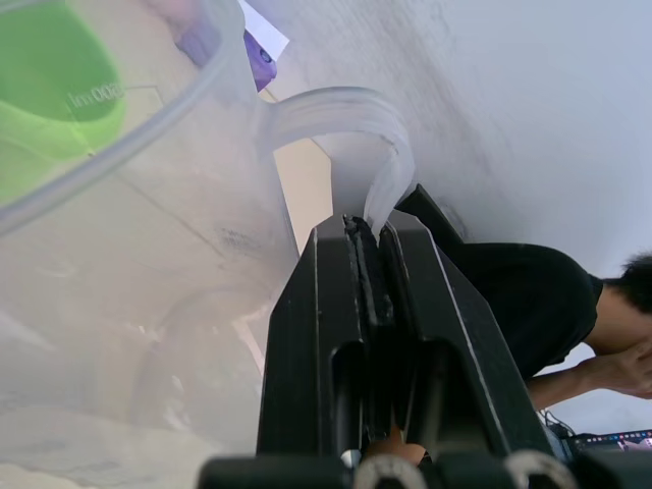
Which is more close to camera, the surface at (x=402, y=50) or the surface at (x=513, y=249)? Reply in plain English. Answer: The surface at (x=402, y=50) is nearer the lens.
how far is the surface at (x=379, y=73) from the surface at (x=611, y=363) in real life
Reply in plain English. Answer: Best guess: 90.9 centimetres.
Which one's further back, the surface at (x=459, y=98) or the surface at (x=611, y=363)? Reply in plain English. Answer: Looks like the surface at (x=611, y=363).
What distance is the surface at (x=375, y=17) from the camera at? Reply in plain English. Answer: Around 59.1 centimetres.
